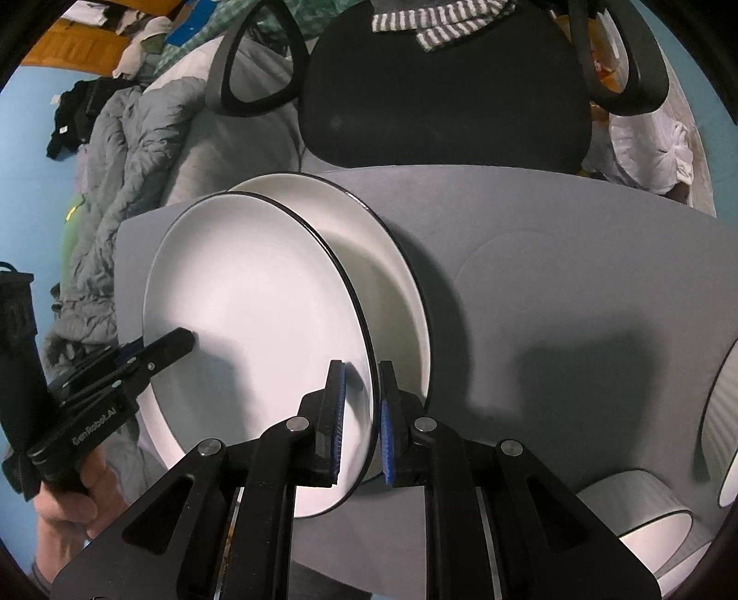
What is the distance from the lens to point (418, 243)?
0.415ft

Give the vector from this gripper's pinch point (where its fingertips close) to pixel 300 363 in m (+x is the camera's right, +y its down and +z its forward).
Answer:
(-0.030, -0.003, 0.011)

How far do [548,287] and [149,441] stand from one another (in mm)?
509

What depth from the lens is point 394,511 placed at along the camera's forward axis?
148 millimetres

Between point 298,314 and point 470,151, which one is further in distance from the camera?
point 470,151

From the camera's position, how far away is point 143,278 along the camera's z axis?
0.257 m

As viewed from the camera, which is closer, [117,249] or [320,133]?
[117,249]

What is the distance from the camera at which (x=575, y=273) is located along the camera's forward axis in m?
0.097

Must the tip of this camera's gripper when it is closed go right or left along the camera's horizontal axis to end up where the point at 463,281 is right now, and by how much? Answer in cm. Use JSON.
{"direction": "right", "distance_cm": 4.6}

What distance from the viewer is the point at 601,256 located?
0.090 m

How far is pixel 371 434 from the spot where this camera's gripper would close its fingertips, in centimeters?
3.3

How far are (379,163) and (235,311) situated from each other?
0.314m

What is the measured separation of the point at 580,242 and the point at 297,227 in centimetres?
12.2

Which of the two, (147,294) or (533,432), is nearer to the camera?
(533,432)

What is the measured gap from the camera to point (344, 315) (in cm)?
11.7

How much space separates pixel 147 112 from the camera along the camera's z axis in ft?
1.773

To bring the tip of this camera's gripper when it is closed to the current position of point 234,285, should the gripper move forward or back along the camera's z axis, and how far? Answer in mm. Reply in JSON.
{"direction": "forward", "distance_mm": 20}

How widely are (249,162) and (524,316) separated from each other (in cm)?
84.6

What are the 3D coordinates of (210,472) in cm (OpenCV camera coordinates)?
(-3.7, 4.3, 5.4)

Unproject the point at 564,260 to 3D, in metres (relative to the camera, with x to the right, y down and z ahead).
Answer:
(0.090, -0.017, 0.099)

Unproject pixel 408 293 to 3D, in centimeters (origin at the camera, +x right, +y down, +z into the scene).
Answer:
(2.1, -0.2, 11.6)

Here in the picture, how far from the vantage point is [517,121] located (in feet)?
0.867

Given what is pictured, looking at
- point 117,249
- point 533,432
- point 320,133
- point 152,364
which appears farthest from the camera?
point 320,133

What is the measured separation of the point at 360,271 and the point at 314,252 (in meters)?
0.025

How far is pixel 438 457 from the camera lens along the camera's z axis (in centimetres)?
6.2

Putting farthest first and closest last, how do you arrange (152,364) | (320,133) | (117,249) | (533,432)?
(320,133)
(117,249)
(152,364)
(533,432)

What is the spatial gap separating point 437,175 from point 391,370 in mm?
88
